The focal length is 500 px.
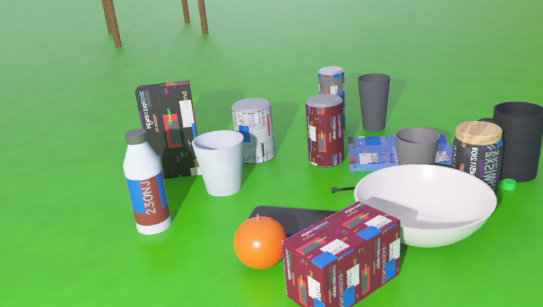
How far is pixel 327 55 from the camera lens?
168.3 cm

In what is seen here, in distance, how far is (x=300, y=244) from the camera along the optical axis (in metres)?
0.56

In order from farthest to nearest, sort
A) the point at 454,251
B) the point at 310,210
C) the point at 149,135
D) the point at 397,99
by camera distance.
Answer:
the point at 397,99
the point at 149,135
the point at 310,210
the point at 454,251

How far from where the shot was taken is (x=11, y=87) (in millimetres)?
1649

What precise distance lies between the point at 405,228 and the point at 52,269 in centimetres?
47.5

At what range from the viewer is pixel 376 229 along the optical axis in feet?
1.88

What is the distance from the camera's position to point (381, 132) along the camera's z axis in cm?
103.9

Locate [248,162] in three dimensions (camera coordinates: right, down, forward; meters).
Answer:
(-0.043, 0.017, 0.945)

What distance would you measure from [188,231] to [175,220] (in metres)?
0.04

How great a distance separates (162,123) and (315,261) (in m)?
0.45

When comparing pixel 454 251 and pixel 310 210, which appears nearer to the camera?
pixel 454 251

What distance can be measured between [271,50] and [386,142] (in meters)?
0.97

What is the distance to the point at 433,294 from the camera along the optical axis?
58.3cm

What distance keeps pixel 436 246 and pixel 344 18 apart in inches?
71.92

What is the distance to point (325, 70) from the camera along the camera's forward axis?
1.01 m

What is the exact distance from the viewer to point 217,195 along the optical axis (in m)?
0.84

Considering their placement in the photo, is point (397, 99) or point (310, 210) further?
point (397, 99)

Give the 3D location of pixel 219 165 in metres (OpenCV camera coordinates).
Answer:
(-0.084, 0.019, 0.810)

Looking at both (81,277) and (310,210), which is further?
(310,210)

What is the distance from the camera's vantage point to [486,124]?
2.477 feet

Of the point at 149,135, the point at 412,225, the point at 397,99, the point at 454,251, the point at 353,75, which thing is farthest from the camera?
the point at 353,75

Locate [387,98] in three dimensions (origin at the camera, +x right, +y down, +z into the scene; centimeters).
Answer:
(23.5, -11.1, 102.3)

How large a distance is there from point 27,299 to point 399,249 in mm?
468
